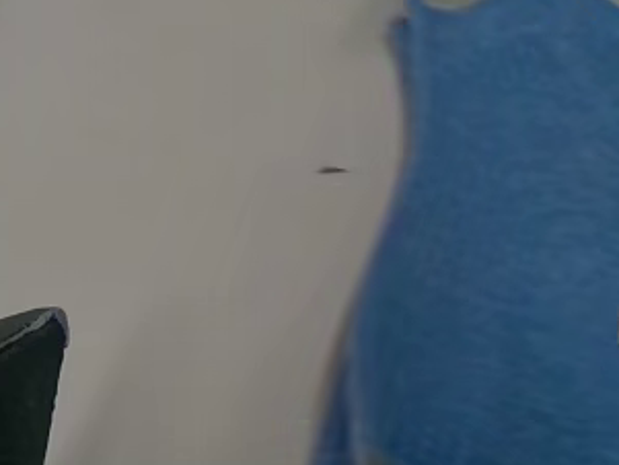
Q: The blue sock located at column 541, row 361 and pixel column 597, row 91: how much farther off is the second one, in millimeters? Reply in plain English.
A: The depth offset of pixel column 597, row 91 relative to the blue sock located at column 541, row 361 is 58 millimeters.
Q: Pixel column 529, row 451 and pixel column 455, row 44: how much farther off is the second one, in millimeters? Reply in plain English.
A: The depth offset of pixel column 455, row 44 relative to pixel column 529, row 451 is 89 millimeters.
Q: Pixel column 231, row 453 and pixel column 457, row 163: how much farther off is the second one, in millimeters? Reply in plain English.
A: The depth offset of pixel column 457, row 163 relative to pixel column 231, row 453 is 59 millimeters.
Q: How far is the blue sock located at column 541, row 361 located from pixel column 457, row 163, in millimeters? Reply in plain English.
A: As the crow flies, the blue sock located at column 541, row 361 to pixel column 457, row 163 is 62 millimeters.
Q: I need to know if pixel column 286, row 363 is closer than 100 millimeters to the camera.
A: no
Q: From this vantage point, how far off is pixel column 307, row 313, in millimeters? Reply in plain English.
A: The distance from the camera to pixel column 307, row 313 is 179 millimeters.
